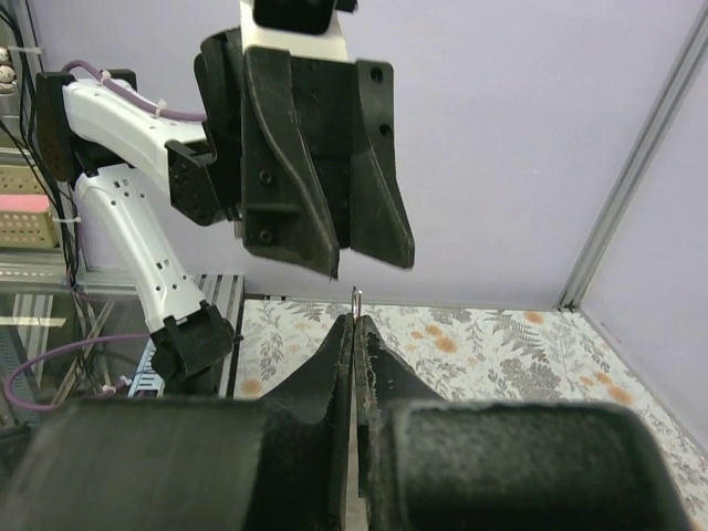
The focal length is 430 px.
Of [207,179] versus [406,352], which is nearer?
[207,179]

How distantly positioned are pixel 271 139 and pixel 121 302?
68.6 centimetres

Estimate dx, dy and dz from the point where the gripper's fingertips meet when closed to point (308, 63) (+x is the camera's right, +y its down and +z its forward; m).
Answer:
(-0.025, -0.125, 0.073)

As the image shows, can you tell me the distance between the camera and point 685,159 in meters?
0.733

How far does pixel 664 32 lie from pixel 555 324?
1.774 feet

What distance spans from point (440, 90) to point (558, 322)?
52.2 cm

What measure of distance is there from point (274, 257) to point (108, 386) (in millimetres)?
502

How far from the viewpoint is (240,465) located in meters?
0.031

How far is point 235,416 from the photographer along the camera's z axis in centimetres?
3.4

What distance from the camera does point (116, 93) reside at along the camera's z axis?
1.381 feet

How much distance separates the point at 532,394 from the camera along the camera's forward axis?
70.4cm

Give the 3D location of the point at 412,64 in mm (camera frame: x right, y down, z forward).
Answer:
(86, -327, 684)

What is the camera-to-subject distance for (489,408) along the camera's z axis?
0.112 ft

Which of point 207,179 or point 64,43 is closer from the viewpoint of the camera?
point 207,179

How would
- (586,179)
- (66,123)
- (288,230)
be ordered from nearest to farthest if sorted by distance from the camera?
(288,230), (66,123), (586,179)

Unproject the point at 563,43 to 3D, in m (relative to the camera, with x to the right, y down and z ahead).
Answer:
(0.333, -0.368, 0.694)

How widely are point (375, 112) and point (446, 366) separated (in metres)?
0.581

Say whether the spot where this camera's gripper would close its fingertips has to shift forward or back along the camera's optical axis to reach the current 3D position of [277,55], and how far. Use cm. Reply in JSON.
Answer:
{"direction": "forward", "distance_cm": 5.8}

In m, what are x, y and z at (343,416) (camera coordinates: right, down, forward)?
(-0.002, 0.023, 0.070)

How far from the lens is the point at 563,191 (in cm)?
84.4

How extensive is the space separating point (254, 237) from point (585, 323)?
0.874 meters

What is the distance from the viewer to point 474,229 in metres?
0.867

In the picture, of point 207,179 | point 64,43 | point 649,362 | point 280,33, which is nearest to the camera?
point 280,33

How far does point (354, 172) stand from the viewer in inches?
8.78

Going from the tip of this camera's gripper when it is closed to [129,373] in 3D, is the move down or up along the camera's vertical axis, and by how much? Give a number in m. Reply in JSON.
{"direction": "down", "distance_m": 0.130}

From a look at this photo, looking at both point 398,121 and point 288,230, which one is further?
point 398,121

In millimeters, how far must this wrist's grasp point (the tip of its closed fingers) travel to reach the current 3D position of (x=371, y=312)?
678
